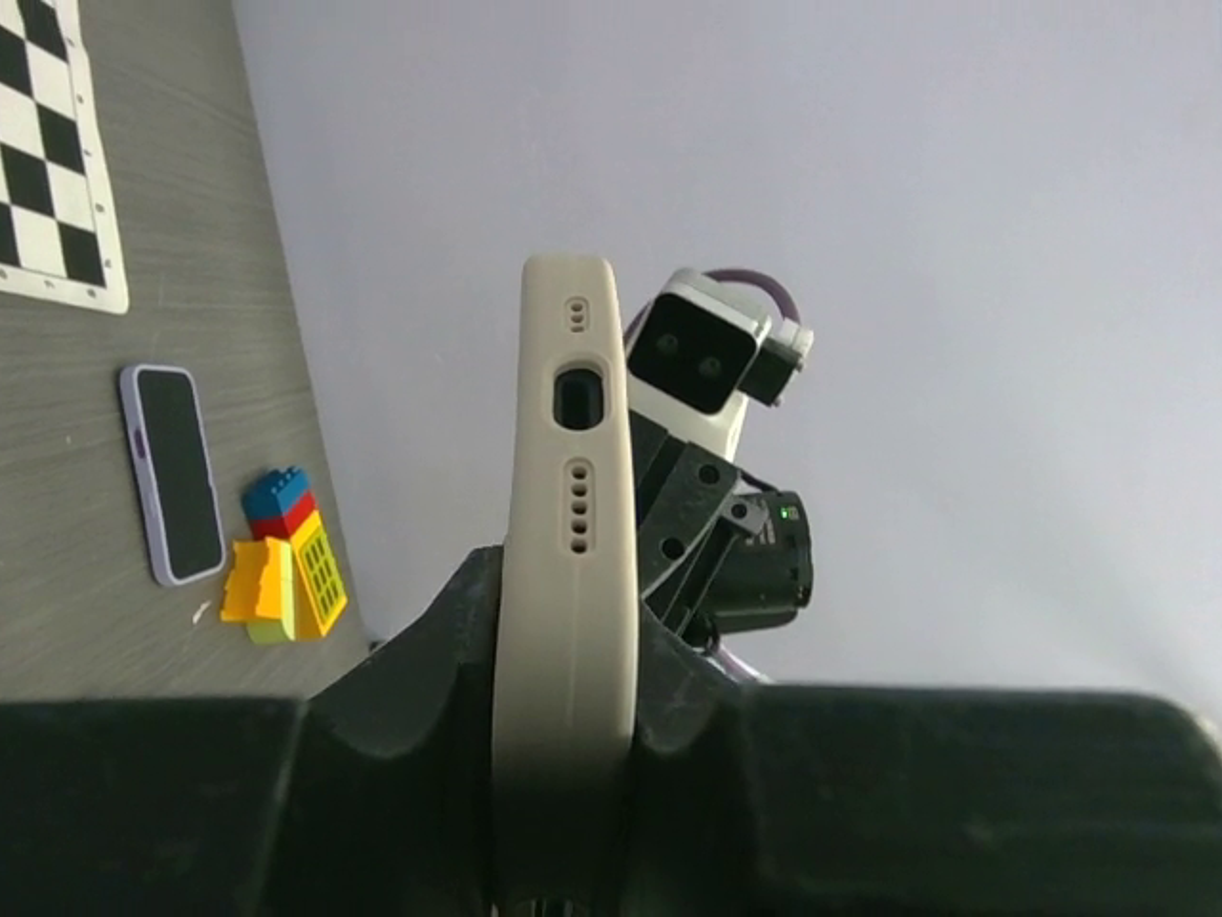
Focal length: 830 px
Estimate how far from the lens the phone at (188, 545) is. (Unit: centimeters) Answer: approx. 57.8 centimeters
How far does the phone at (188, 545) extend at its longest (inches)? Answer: approx. 6.0 inches
